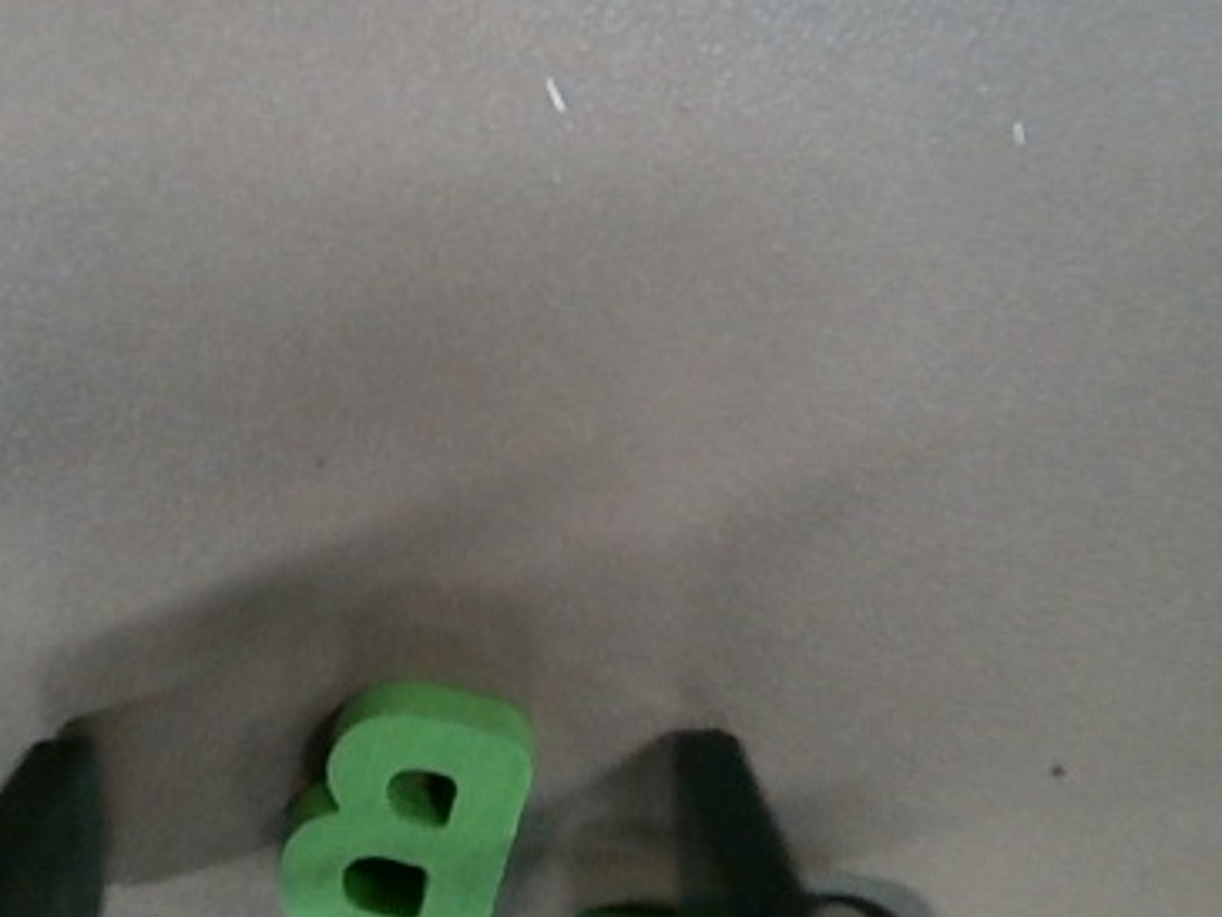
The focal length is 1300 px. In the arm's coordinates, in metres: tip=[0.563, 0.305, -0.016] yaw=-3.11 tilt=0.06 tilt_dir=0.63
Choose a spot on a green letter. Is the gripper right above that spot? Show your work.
Green letter: at (391, 868)
Where the gripper would land: (385, 784)
Gap right in the picture: about 0.002 m
Gap up in the picture: about -0.006 m
Picture right, in the arm's axes = (cos(yaw), sin(yaw)) = (cos(-3.11), sin(-3.11)) = (-1.000, -0.032)
Picture up, in the arm's axes = (-sin(yaw), cos(yaw)) = (0.032, -1.000)
Move = gap right * picture right + gap up * picture up = 0.002 * (-1.000, -0.032) + (-0.006) * (0.032, -1.000) = (-0.002, 0.006) m
Target = tip + move = (0.563, 0.305) + (-0.002, 0.006) = (0.561, 0.311) m
Length of the move = sqrt((-0.002)^2 + 0.006^2) = 0.006 m
Lined up (within 0.02 m)? 0.006 < 0.02, so yes
